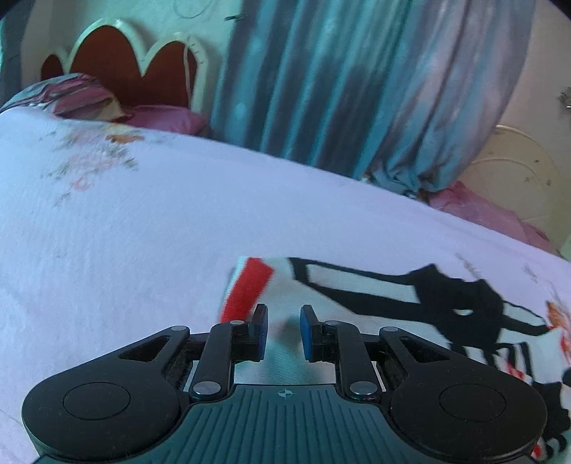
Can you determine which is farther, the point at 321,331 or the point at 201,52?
the point at 201,52

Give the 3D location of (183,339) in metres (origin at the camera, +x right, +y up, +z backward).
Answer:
(-0.037, -0.033, -0.085)

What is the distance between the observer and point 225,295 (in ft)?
0.534

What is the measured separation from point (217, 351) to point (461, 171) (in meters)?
1.642

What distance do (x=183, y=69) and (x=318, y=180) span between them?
128.4 centimetres

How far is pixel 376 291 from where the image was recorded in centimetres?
20.0

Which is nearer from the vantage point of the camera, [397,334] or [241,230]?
[397,334]

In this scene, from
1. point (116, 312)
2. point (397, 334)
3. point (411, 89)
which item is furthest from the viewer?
point (411, 89)

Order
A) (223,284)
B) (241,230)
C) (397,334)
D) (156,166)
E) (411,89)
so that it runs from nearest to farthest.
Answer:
(397,334)
(223,284)
(241,230)
(156,166)
(411,89)

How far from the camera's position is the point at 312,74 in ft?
3.604

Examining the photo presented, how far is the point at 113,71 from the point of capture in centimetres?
104.5

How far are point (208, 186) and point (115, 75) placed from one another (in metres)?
1.550

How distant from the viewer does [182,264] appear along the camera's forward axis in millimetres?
173

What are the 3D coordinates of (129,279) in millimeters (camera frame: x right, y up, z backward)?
(-102, -21, -150)

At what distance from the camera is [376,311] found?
18.4cm

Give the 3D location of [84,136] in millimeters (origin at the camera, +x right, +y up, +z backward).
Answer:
(-277, 151, -262)

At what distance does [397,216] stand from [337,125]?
111.0 cm

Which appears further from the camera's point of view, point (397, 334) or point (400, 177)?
point (400, 177)

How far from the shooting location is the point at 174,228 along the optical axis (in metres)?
0.196

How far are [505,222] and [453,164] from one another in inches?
23.68

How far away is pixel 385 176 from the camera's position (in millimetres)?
1341

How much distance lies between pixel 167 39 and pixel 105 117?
20.98 inches

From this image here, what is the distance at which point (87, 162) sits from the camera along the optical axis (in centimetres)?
22.7
